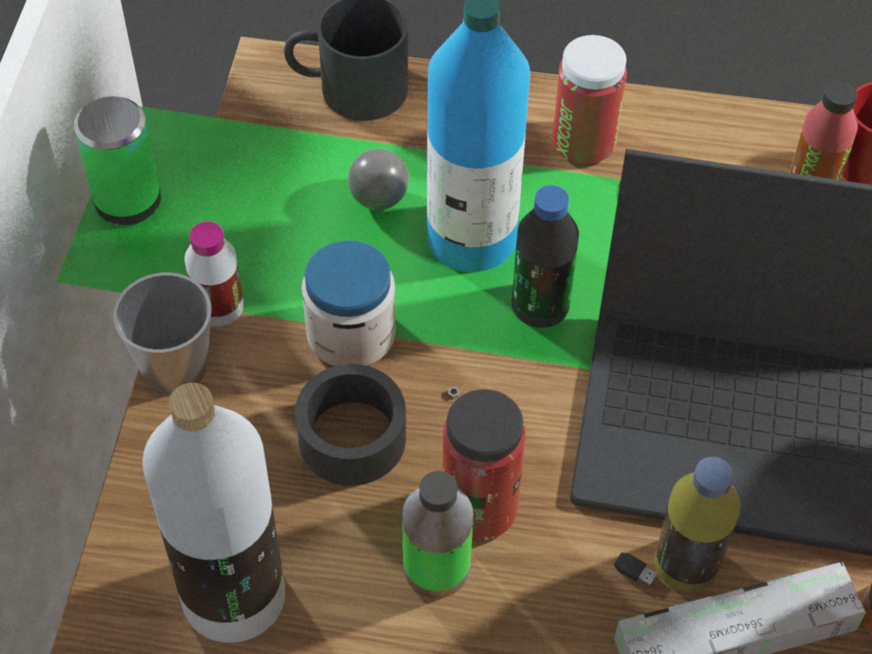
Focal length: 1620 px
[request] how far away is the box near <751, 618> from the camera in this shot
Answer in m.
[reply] Around 1.33 meters
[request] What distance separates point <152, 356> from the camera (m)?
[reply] Around 1.42 meters
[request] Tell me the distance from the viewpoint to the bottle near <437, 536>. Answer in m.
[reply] Around 1.29 meters
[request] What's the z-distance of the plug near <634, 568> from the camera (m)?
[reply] Around 1.38 meters
